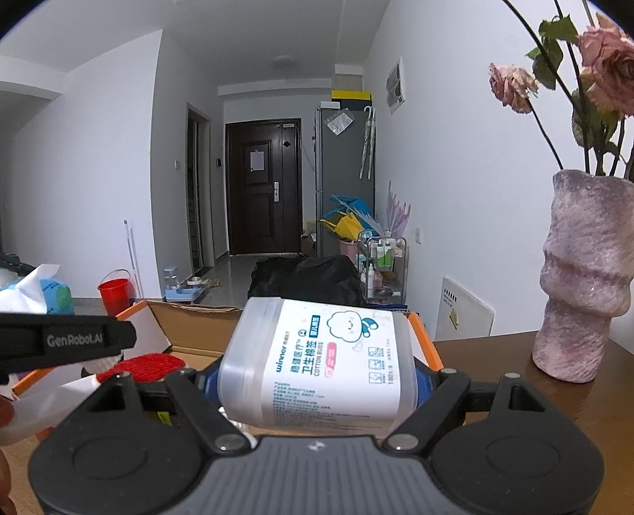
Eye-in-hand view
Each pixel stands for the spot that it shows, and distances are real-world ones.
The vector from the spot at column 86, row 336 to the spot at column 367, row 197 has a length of 283.3 cm.
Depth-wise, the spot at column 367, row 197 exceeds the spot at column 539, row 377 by 245.7 cm.
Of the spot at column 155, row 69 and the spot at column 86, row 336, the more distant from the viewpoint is the spot at column 155, row 69.
